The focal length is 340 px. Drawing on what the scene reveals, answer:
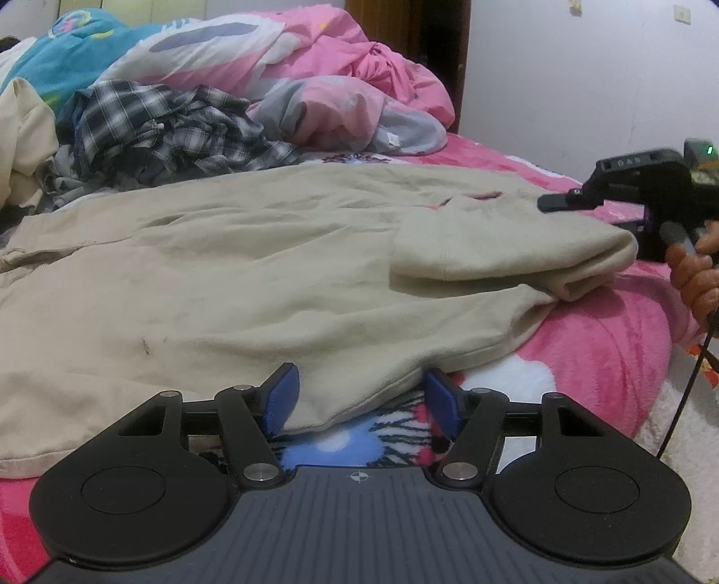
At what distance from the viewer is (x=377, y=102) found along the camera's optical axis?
591 mm

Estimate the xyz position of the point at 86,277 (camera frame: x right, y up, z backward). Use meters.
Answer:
(-0.220, 0.014, -0.204)

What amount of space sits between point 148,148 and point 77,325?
352 mm

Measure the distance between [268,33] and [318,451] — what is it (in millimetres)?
791

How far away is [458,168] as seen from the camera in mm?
588

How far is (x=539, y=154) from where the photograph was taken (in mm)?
1466

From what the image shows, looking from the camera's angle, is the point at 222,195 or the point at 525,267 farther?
the point at 222,195

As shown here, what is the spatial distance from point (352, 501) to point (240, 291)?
18.2 cm

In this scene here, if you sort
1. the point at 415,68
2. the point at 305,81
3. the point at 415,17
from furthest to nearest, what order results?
the point at 415,17 > the point at 415,68 > the point at 305,81

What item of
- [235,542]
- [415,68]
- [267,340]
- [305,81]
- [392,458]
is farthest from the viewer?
[415,68]

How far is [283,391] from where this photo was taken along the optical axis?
11.2 centimetres

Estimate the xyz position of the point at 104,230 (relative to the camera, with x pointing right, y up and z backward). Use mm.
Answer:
(-263, 67, -268)

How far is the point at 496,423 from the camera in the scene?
0.078 meters

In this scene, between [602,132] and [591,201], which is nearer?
[591,201]

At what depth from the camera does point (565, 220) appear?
0.212 m

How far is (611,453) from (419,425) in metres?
0.091

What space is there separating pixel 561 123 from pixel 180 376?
1788mm

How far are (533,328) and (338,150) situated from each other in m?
0.558

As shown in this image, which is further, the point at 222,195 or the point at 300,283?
the point at 222,195

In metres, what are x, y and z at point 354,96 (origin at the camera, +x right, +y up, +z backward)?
(-0.010, 0.369, -0.548)

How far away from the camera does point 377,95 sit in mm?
600

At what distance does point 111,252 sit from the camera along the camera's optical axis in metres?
0.230

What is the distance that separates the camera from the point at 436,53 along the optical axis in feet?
6.755
